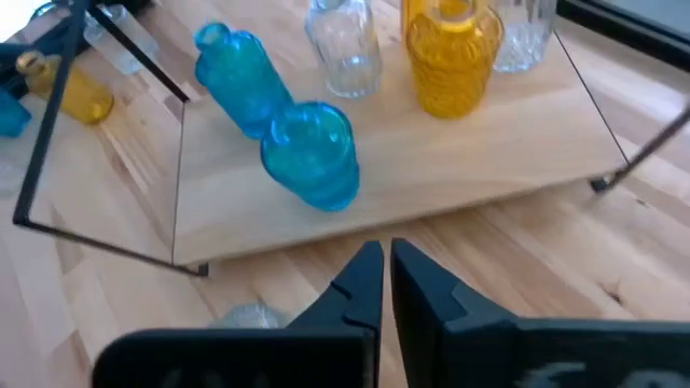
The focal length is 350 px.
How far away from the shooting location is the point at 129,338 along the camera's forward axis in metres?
0.04

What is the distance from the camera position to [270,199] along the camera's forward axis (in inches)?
13.12

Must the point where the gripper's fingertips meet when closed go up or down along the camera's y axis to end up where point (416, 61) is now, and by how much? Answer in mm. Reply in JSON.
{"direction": "up", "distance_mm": 123}

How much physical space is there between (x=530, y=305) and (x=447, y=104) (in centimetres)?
18.4

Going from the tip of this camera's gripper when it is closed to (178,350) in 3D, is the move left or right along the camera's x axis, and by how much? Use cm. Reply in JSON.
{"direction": "left", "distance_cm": 2.8}

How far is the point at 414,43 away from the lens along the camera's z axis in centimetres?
27.3

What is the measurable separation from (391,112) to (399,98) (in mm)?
18

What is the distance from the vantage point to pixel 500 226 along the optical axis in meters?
0.32

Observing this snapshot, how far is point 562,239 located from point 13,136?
28.94 inches

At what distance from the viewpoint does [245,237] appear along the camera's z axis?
32.3 cm

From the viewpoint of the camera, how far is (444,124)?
0.33 meters

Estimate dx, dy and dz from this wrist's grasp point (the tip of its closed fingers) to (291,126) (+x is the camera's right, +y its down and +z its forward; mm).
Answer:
(-50, -63, 122)

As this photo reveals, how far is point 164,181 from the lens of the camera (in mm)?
429

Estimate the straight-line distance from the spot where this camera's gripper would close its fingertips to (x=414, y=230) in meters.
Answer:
0.23

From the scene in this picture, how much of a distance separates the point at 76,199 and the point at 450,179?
1.522ft

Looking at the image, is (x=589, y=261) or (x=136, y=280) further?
(x=136, y=280)

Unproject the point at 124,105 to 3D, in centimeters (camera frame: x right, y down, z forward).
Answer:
(-32.8, -12.9, 50.1)

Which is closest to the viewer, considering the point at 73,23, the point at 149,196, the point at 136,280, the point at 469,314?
the point at 469,314

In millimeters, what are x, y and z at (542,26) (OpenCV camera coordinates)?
(172, -152, 314)

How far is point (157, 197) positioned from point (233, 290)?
162 mm

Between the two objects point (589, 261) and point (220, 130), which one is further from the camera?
point (220, 130)

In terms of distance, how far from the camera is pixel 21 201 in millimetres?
211

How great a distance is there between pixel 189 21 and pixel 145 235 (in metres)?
0.35

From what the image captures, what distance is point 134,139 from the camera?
469 millimetres

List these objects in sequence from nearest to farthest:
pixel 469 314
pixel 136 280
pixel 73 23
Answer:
pixel 469 314
pixel 73 23
pixel 136 280

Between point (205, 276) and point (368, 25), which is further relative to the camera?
point (205, 276)

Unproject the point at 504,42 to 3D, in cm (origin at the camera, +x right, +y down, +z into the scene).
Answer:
(13.8, -13.9, 31.8)
